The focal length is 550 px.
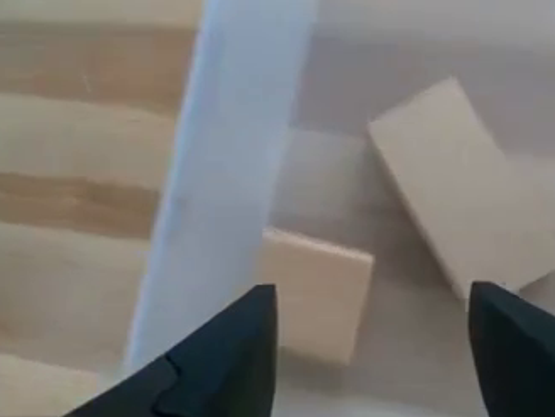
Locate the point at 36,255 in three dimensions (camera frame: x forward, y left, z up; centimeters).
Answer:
(19.9, 8.4, -1.6)

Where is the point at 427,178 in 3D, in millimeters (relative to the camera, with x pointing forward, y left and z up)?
(157, -44, 9)

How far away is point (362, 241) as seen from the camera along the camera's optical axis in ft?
0.580

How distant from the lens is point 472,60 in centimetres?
17.2

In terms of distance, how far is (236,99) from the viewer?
0.620ft

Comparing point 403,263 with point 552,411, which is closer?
point 552,411

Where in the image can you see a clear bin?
(486, 107)

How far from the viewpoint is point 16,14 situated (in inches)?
8.28

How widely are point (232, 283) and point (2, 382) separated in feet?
0.287

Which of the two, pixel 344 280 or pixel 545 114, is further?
pixel 545 114

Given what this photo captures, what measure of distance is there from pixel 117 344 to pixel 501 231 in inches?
5.07

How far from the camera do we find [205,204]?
0.620 ft

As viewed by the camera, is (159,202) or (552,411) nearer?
(552,411)

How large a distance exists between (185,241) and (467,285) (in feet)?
0.306

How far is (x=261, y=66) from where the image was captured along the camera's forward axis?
187mm

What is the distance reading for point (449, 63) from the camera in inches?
6.83

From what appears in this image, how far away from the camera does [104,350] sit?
0.189 meters

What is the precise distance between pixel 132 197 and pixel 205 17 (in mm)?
67
